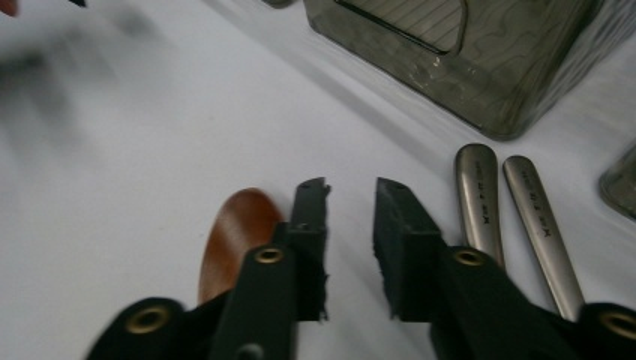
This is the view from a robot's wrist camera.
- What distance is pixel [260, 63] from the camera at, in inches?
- It's about 8.2 in away.
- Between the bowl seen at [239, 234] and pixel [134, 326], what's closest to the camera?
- Pretty sure it's pixel [134, 326].
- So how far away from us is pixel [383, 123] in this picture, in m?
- It's roughly 0.165 m from the lens.
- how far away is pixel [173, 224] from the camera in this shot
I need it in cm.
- Estimated at 15.9 cm.
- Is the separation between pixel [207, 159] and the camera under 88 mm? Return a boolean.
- False
